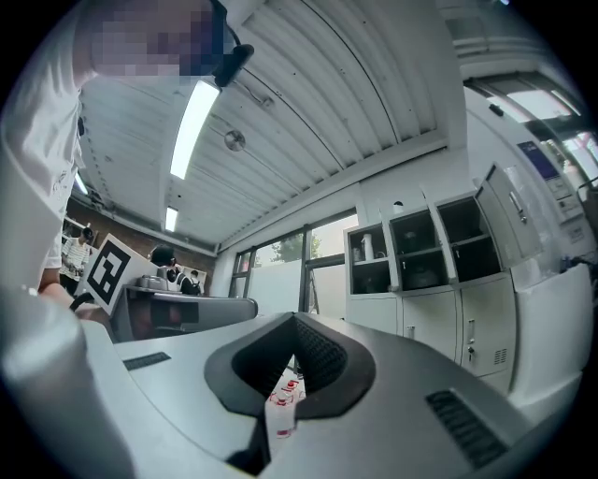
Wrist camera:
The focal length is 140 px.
Q: Estimate how far from the lens pixel (243, 335) is. I need it in cm. Roughly is fine.
A: 7 cm.
Q: Estimate the camera's range to pixel (239, 201). I need it in cm. Roughly is fine.
A: 234 cm.
Q: Say how far pixel (201, 177) is from pixel (246, 179). I need it in cm. Roughly is fine.
A: 72 cm.
Q: Give me the depth of pixel (313, 239). I need it in cm. Roughly is fine.
A: 221 cm.
Q: How far is it from pixel (239, 201) over to pixel (313, 239)? I need it in cm. Roughly is fine.
A: 143 cm.
Q: From the camera, how far is pixel (291, 308)? I need it in cm. Roughly is fine.
A: 203 cm.
Q: Taking depth into account, what's the distance between pixel (304, 252) and pixel (291, 308)? I need it in cm. Roughly is fine.
A: 87 cm.
Q: Need depth of pixel (304, 252) from the camera. I need it in cm. Roughly is fine.
A: 213 cm.
